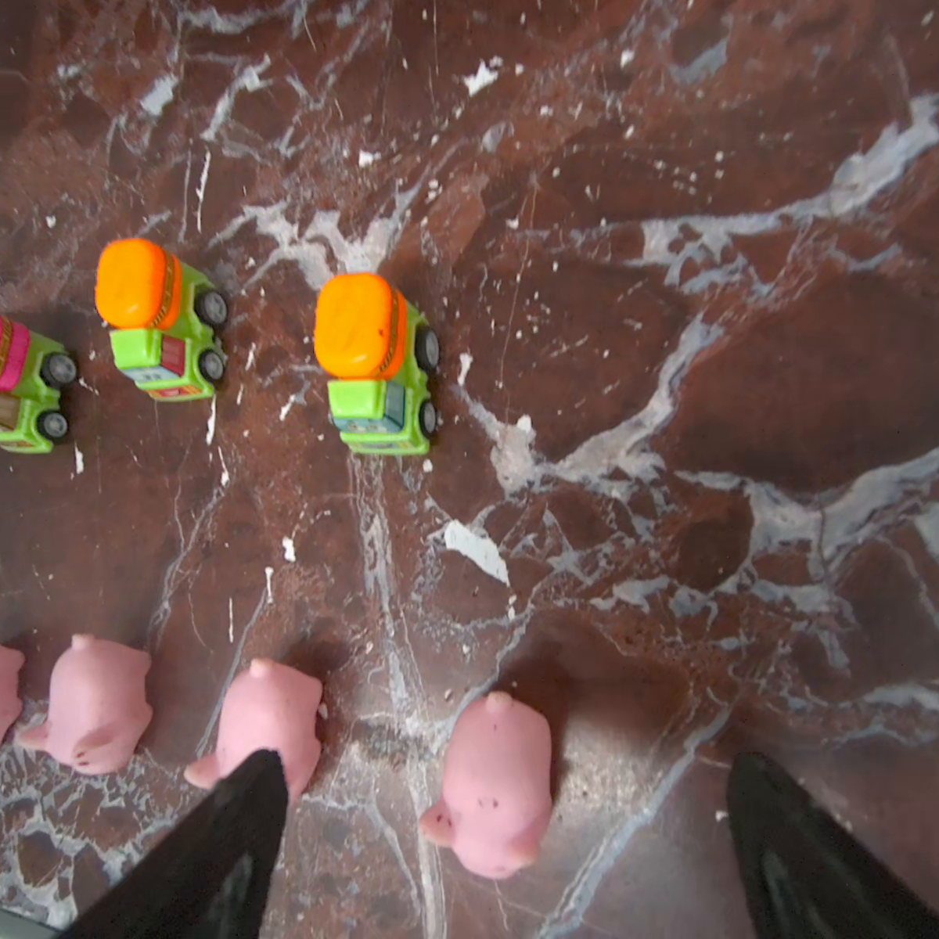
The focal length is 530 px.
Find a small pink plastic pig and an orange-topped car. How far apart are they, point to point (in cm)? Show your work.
Small pink plastic pig: at (491, 816), depth ≈ 14.2 cm
Orange-topped car: at (375, 340), depth ≈ 15.5 cm
Difference in the image plane ≈ 12.7 cm
Depth difference = 15.5 - 14.2 = 1.3 cm
Total distance = √(difference in the image plane² + depth difference²) = √(12.7² + 1.3²) = 12.8 cm
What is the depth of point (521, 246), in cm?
18.2
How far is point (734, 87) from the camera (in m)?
0.165
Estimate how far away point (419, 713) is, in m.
0.178
